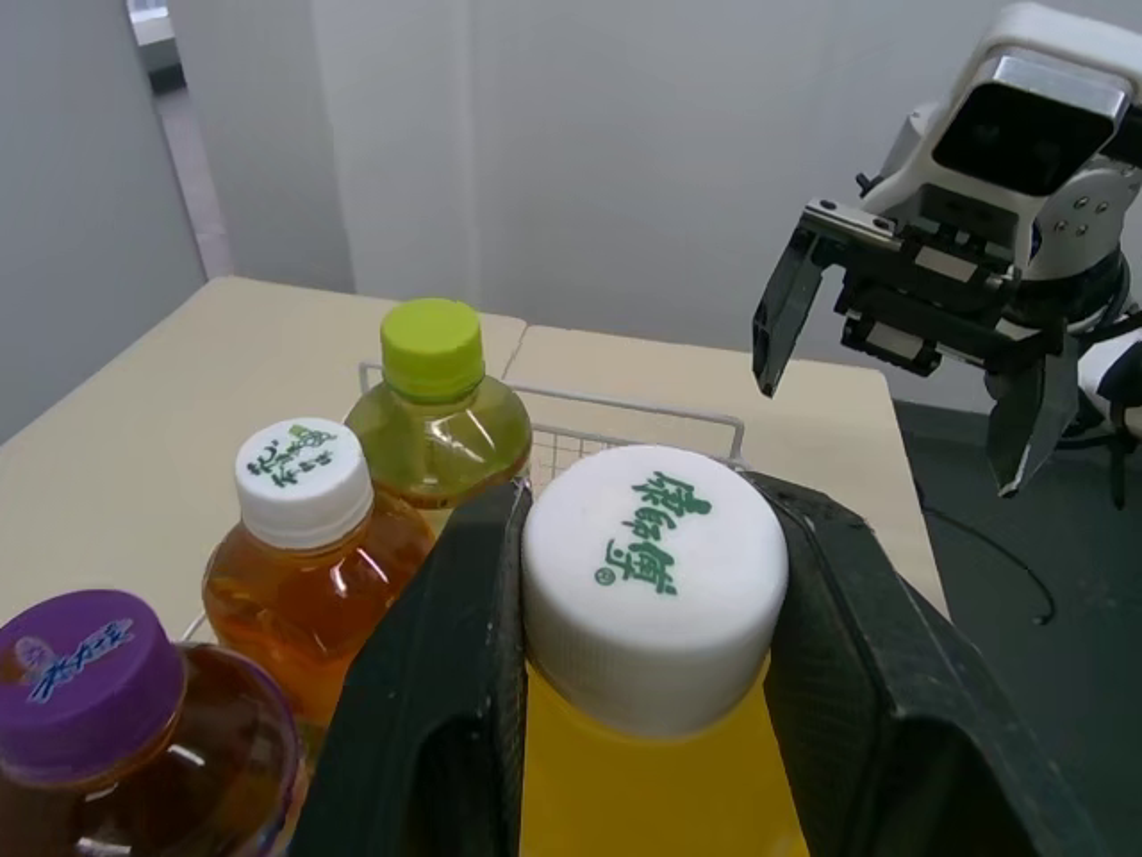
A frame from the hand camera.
1. Suppose the yellow cap near (430, 338) is pushed on its right side, camera view. Does it slide toward the purple cap near (93, 673)?
yes
2. If I want a cropped picture showing the purple cap near (93, 673) without the yellow cap near (430, 338), should I cut from the right or left side?
right
3. If they were matching objects, which would take up fewer pixels in this wrist-camera shot, the yellow cap near (430, 338) or the purple cap near (93, 673)?
the yellow cap
